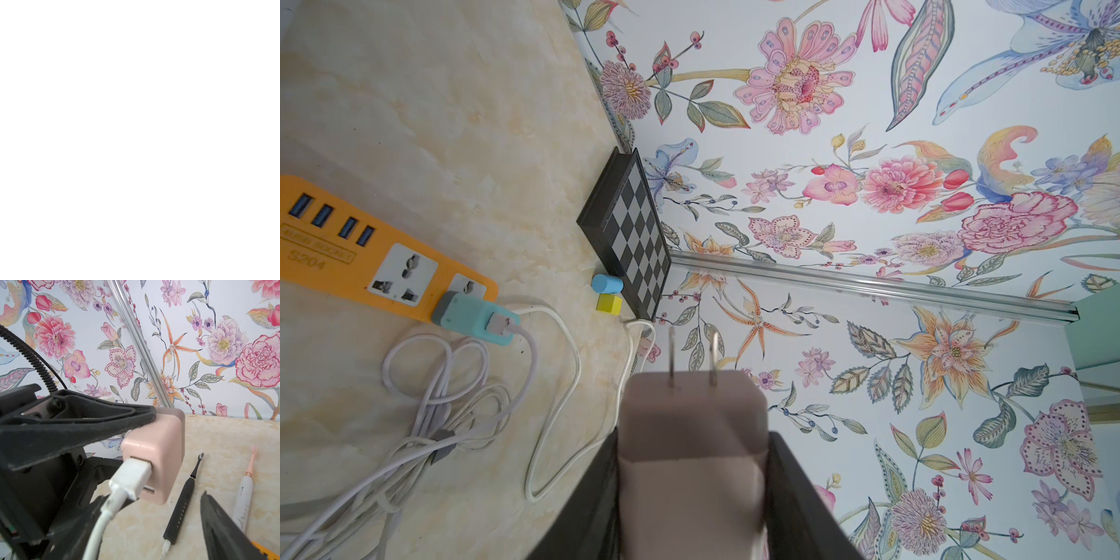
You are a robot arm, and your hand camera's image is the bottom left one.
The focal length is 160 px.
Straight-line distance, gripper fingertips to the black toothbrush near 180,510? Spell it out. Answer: twenty-seven centimetres
